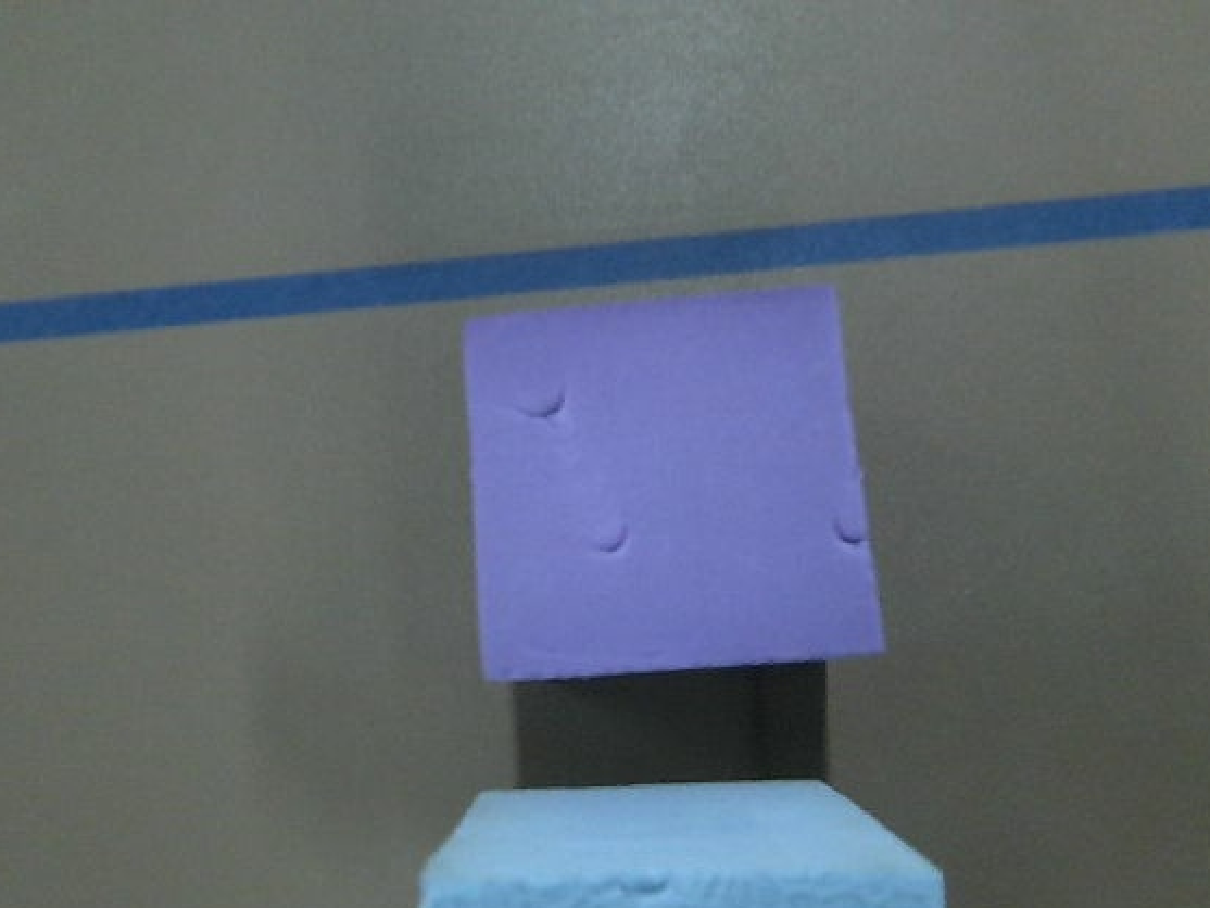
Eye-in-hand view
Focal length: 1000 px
Could you estimate how far the purple block is from the camera?
(A) 98 millimetres
(B) 249 millimetres
(C) 156 millimetres
(C) 156 millimetres
will need to grip the purple block, how wide is it
(A) 60 millimetres
(B) 115 millimetres
(A) 60 millimetres
